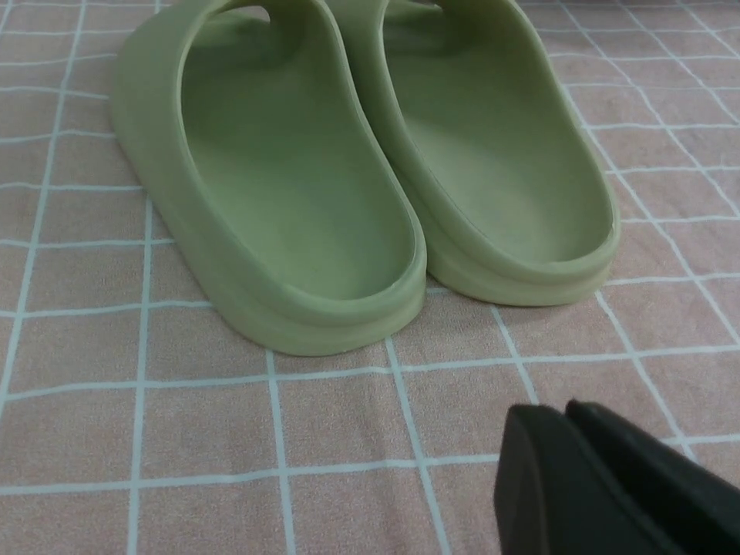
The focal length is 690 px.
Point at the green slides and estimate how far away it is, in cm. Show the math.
Position in the image: (286, 177)
Endpoints: (162, 218), (372, 133)
Apparent size = √((372 − 162)² + (218 − 133)²) = 227 px
Real size ≈ 10.0 cm
Distance from the camera = focal length × real size ÷ apparent size = 690 × 10.0 ÷ 227 = 30.4 cm
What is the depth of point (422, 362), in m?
0.271
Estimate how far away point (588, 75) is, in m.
0.442
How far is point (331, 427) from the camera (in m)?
0.248
